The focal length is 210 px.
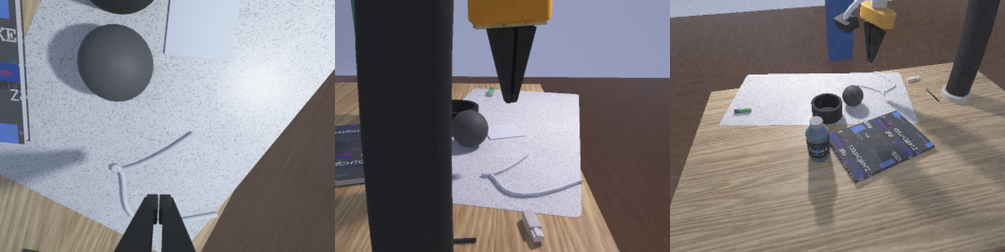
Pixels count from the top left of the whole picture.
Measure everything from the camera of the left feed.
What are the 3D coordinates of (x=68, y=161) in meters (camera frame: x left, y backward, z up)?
(0.119, -0.246, -0.042)

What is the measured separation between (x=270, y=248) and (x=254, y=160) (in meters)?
1.587

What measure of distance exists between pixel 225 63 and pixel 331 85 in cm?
129.0

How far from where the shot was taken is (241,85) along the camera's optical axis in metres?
0.230

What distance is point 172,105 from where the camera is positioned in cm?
23.3

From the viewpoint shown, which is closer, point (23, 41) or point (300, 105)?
point (23, 41)

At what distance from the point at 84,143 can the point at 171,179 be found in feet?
0.372

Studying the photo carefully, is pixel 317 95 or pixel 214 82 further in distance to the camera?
pixel 317 95

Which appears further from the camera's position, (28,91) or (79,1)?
(28,91)

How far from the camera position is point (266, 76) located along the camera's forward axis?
9.01 inches

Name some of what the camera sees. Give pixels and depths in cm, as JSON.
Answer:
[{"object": "ball", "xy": [115, 62], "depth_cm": 15.5}]

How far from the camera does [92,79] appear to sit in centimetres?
16.3

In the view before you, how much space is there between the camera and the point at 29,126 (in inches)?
9.16

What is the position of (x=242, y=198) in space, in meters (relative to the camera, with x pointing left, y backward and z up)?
(-0.487, -1.341, -0.474)

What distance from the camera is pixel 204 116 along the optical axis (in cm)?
23.8

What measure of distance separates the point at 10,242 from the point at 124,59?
0.295 m

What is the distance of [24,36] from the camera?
0.680ft

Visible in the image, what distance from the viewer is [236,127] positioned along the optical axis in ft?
0.799
